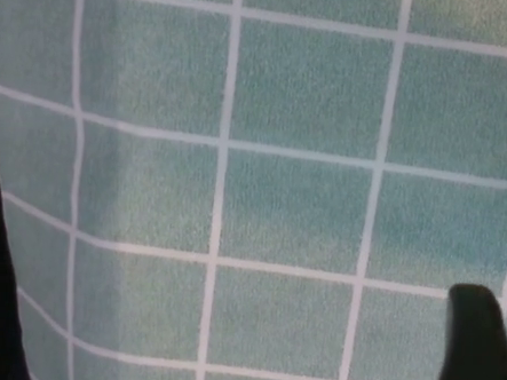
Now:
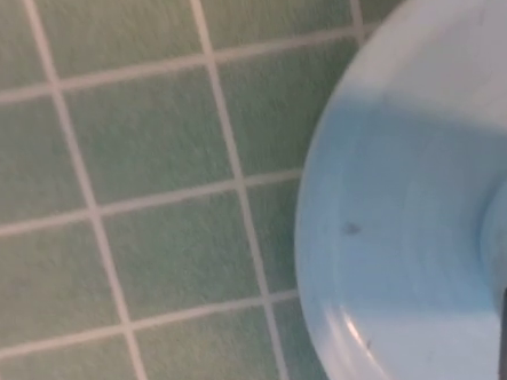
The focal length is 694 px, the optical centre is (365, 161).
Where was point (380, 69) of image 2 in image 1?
out of view
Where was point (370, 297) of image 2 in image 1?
out of view
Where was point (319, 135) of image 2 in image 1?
out of view
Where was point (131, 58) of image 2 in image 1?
out of view
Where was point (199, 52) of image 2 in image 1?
out of view
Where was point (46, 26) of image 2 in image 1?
out of view
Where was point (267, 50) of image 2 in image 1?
out of view
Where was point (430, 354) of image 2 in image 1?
out of view
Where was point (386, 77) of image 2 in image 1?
out of view
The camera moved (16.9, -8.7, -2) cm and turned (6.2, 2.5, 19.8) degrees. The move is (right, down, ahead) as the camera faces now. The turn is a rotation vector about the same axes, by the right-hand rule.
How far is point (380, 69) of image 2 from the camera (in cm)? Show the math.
Match in image 1: out of view, so can't triangulate
Depth by eye ≈ 22.8 cm
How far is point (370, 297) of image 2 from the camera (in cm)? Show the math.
Match in image 1: out of view, so can't triangulate
Depth by eye ≈ 24.5 cm
